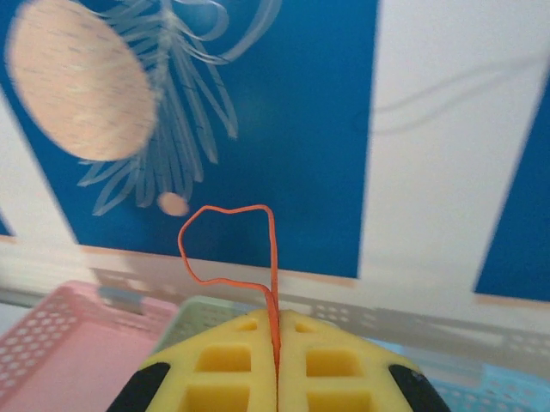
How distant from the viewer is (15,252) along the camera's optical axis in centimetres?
56.3

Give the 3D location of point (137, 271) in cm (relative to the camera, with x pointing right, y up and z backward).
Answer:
(-20.5, -9.9, -50.7)

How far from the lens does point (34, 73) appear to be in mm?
360

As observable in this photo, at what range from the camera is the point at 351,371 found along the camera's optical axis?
69 millimetres

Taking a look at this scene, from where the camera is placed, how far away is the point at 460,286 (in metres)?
0.373

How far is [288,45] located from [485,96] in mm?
163

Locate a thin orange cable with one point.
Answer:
(224, 243)

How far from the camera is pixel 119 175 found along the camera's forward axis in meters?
0.410

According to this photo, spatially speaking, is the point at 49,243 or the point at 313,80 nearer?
the point at 313,80

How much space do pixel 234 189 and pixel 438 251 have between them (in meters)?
0.230

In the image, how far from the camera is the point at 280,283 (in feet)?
1.451

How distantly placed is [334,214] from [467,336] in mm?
235

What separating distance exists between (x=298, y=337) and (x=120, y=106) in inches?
13.91

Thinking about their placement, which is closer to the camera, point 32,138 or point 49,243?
point 32,138

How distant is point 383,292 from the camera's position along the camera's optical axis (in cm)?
40.5

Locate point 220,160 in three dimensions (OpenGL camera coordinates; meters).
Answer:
(-0.056, 0.048, -0.361)

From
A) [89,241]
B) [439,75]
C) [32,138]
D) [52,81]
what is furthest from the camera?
[89,241]

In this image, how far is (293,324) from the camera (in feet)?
0.265
